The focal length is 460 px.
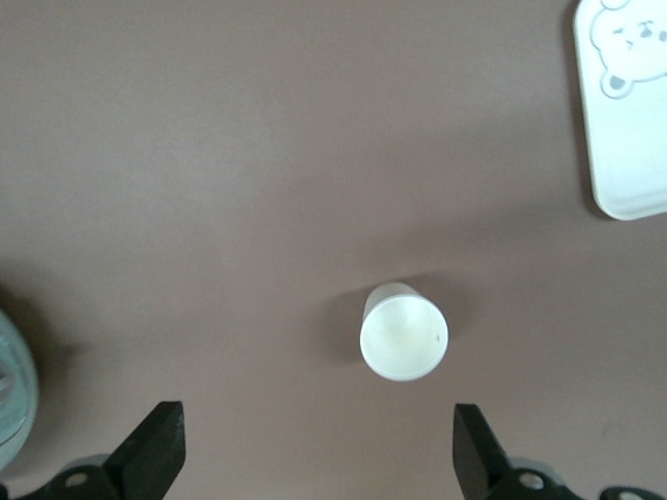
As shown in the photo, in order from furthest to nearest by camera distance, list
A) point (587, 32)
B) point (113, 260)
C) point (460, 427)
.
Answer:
1. point (113, 260)
2. point (587, 32)
3. point (460, 427)

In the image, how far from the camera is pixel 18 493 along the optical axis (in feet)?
1.724

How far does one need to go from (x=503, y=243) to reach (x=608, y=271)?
0.386 ft

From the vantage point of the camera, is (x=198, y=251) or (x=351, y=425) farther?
(x=351, y=425)

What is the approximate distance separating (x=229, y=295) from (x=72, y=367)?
19.0 centimetres

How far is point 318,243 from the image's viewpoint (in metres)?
0.463

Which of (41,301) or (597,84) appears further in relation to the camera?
(41,301)

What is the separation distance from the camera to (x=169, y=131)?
0.442m

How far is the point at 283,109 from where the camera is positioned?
437 mm

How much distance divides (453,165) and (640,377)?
0.318 meters

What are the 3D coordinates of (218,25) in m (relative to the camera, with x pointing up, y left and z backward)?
(0.206, 0.105, -0.422)

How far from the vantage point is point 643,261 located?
18.24 inches

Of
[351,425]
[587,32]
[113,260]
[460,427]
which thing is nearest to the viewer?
[460,427]

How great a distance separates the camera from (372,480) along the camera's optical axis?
0.519 m

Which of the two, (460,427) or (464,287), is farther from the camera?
(464,287)

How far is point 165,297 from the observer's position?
47.6 centimetres

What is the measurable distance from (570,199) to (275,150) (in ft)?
0.977

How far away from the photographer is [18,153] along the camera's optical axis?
44.8cm

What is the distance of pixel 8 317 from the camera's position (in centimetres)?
48.1

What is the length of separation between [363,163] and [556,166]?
0.192 meters

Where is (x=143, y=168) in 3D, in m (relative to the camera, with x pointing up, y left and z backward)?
(0.080, 0.184, -0.449)

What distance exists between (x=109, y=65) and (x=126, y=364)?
0.301m

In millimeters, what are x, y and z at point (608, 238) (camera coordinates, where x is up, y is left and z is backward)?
(12, -283, -459)
